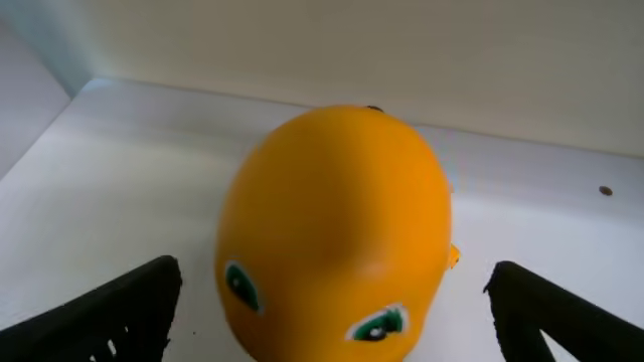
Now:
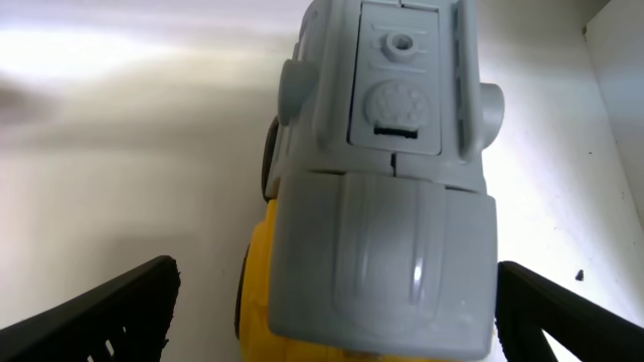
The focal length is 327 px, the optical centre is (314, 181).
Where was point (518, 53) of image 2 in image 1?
out of view
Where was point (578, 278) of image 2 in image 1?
out of view
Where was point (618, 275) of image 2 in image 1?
out of view
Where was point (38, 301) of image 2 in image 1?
out of view
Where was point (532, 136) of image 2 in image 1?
out of view
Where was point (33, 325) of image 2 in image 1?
on the gripper
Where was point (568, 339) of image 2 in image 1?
on the gripper
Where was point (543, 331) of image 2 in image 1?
on the gripper
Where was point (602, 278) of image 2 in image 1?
out of view
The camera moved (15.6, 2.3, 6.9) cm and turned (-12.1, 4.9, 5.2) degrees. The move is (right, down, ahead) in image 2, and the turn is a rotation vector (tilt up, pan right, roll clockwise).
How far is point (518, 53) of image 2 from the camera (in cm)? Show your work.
Match in image 1: out of view, so can't triangulate
Depth by eye ≈ 14.7 cm
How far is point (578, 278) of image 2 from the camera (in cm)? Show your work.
Match in image 1: out of view, so can't triangulate
Depth by eye ≈ 11.3 cm
